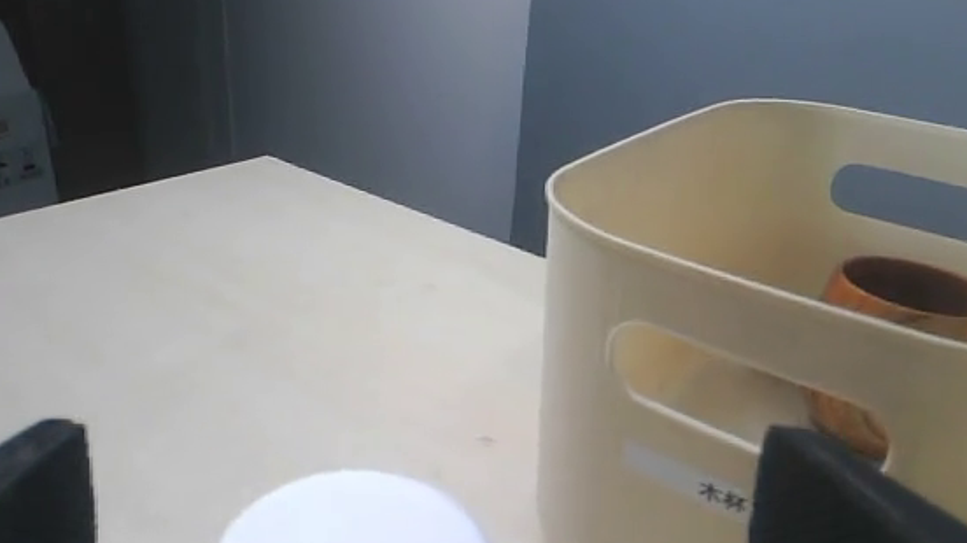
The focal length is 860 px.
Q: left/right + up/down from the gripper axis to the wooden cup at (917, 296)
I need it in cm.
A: right by 22.4 centimetres, then down by 8.6 centimetres
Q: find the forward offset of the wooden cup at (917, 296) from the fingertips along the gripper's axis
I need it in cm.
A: 26.2 centimetres
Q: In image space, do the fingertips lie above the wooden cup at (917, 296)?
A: no
